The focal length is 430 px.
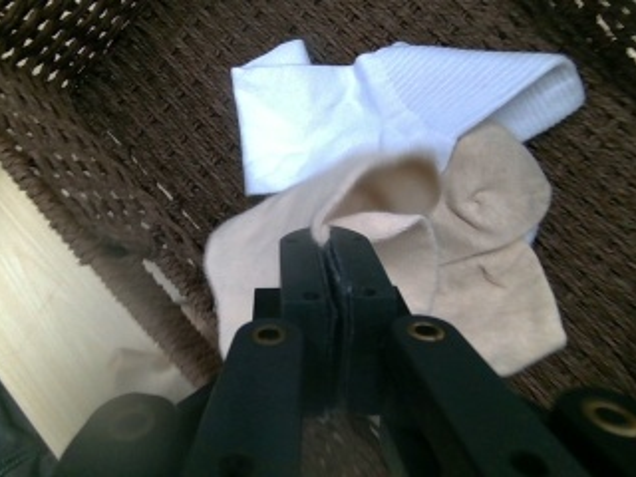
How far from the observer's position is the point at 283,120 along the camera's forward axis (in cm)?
25.2

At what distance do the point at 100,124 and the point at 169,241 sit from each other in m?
0.121

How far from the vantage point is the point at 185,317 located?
0.596 feet

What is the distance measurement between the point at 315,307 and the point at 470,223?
0.165 meters

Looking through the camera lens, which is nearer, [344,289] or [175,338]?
[344,289]

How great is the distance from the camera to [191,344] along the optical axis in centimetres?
17.0

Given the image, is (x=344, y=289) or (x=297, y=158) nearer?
(x=344, y=289)

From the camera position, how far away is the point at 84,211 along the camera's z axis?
179mm

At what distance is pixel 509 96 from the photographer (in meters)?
0.225

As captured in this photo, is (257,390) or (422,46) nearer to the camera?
(257,390)

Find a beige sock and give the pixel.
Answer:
[388, 187]

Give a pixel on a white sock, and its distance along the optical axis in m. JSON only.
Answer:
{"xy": [328, 98], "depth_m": 0.253}

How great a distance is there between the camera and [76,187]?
0.618 feet

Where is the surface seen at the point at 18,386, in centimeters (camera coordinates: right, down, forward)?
(-21.1, 10.5, 28.4)

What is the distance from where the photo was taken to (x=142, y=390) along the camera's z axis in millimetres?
276

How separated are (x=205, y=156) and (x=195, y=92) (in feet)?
0.140

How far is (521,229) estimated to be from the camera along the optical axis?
222 millimetres

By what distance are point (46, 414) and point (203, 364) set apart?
0.198 meters

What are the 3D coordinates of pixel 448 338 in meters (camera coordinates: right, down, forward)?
(0.021, 0.017, 0.073)
